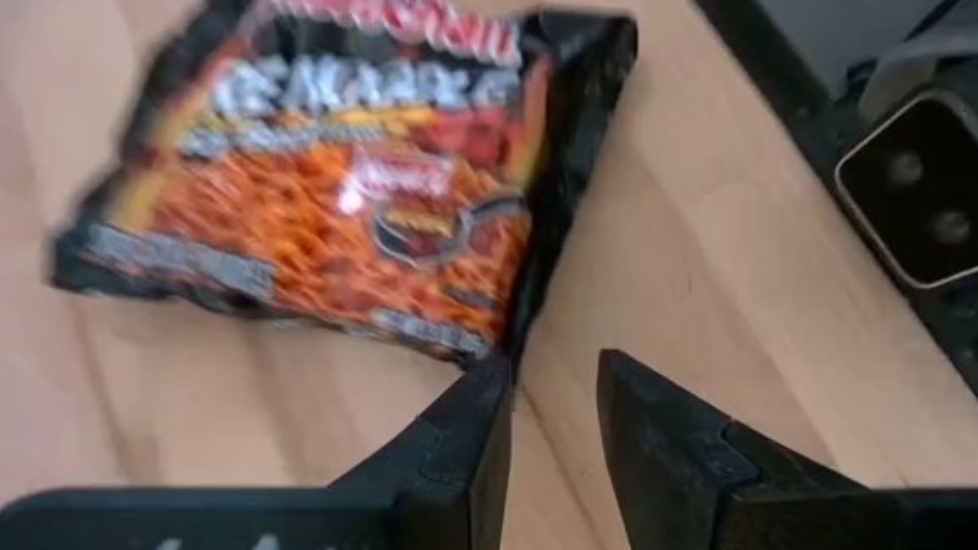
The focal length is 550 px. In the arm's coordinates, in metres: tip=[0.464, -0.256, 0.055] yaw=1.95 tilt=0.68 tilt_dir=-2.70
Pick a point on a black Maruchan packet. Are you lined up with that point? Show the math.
Black Maruchan packet: pixel (341, 189)
Where the gripper would land if it went straight down: (554, 409)
Gap right in the image ≈ -0.054 m
Gap up in the image ≈ 0.054 m
Image right, in the arm's axes = (cos(yaw), sin(yaw)) = (cos(1.95), sin(1.95)) = (-0.370, 0.929)
Image up, in the arm's axes = (-sin(yaw), cos(yaw)) = (-0.929, -0.370)
Move = gap right · image right + gap up · image up = -0.054 · (-0.370, 0.929) + 0.054 · (-0.929, -0.370) = (-0.030, -0.070) m
New position = tip + move = (0.464, -0.256) + (-0.030, -0.070) = (0.434, -0.326) m
Distance to move = √((-0.030)² + (-0.070)²) = 0.076 m
Lined up (within 0.02 m)? 0.076 ≥ 0.02, so no
